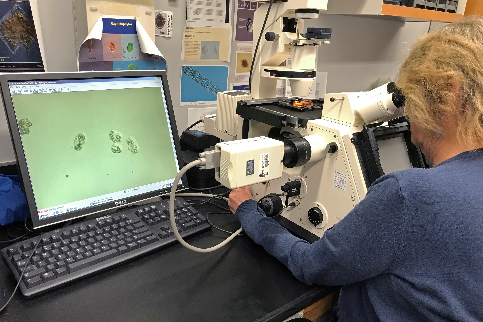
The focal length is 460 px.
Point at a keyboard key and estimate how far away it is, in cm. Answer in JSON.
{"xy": [92, 260], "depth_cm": 97.5}
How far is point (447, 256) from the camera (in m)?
0.82
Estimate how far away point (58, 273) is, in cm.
93.5
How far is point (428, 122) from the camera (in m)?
0.90
